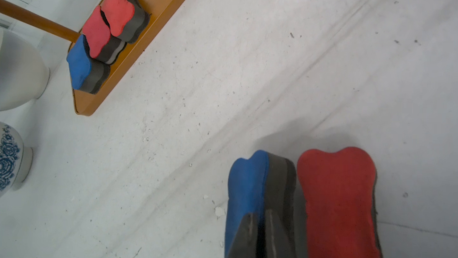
Relative to my fingertips, how far to the side is the white bowl located at (x=9, y=79)? Give it in centimeters. Answer in a sentence.
The lateral shift required before the jaws line up with the white bowl located at (x=9, y=79) is 35.6 centimeters to the left.
How far must the jaws travel forward to reach the level of the white bowl located at (x=9, y=79)? Give it in centimeters. Answer in a sentence.
Along the gripper's pointing direction, the white bowl located at (x=9, y=79) lies ahead of the fingertips by 21.7 centimeters.
